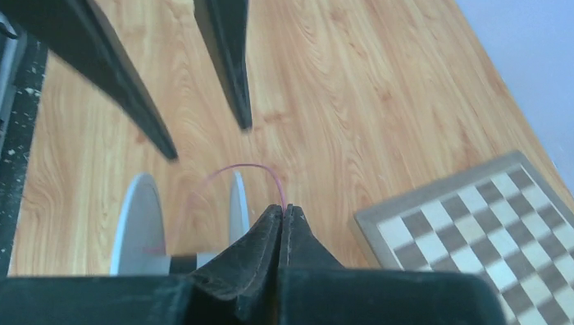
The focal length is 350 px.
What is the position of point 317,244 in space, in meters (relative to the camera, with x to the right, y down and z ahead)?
(0.009, 0.023, 0.099)

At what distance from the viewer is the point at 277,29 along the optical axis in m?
0.568

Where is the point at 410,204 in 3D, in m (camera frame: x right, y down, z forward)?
(0.147, 0.050, 0.413)

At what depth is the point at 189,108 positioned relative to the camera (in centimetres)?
45.8

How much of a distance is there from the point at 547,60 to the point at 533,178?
0.198 m

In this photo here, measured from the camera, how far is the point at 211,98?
1.551 ft

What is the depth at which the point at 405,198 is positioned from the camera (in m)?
0.417

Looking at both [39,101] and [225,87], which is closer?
[225,87]

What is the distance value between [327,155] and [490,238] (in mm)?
220

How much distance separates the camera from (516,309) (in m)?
0.367

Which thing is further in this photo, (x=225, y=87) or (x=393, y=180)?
(x=393, y=180)

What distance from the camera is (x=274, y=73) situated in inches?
20.37

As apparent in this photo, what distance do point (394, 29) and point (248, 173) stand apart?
398 mm

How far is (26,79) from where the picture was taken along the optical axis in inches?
17.96

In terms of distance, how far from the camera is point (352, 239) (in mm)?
405

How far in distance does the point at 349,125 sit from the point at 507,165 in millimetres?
223

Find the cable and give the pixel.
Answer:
(271, 171)

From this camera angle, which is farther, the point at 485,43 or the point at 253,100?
the point at 485,43
